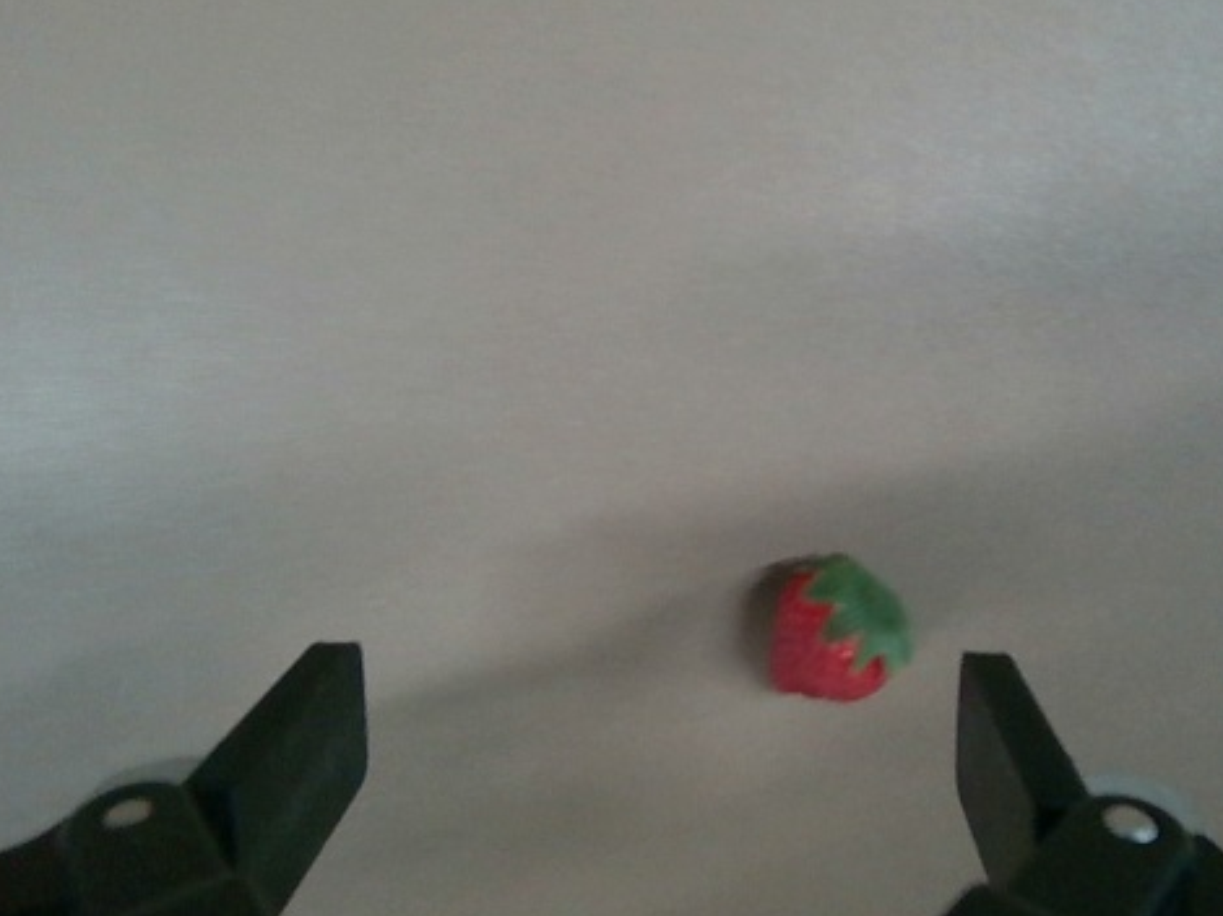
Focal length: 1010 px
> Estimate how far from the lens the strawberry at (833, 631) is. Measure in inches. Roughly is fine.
The camera is separated from the strawberry at (833, 631) by 9 in.
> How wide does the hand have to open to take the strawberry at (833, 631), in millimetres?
The strawberry at (833, 631) measures 32 mm across.
